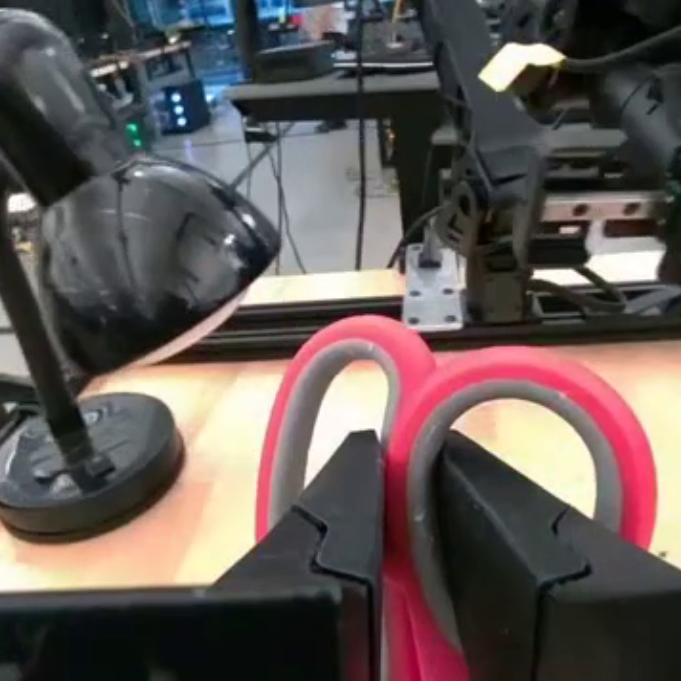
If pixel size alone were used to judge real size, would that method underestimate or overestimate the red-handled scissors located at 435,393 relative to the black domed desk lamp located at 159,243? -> Overestimate.
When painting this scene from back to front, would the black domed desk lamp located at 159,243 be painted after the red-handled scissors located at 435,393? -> No.
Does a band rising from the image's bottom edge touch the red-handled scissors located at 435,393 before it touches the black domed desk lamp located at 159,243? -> Yes.
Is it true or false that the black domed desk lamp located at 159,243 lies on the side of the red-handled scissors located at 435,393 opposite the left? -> False.
